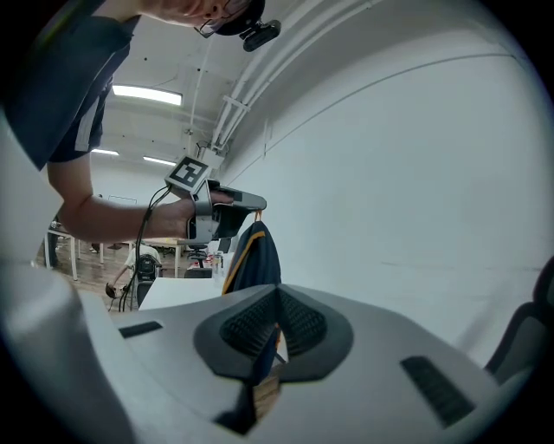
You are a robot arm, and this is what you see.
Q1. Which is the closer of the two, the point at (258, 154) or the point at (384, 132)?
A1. point at (384, 132)

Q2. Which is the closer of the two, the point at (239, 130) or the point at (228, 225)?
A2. point at (228, 225)

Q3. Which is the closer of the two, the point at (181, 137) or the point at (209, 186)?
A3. point at (209, 186)

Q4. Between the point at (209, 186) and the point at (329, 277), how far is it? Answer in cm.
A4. 72

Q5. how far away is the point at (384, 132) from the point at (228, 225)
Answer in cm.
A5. 84

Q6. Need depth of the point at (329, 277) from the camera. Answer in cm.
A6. 67

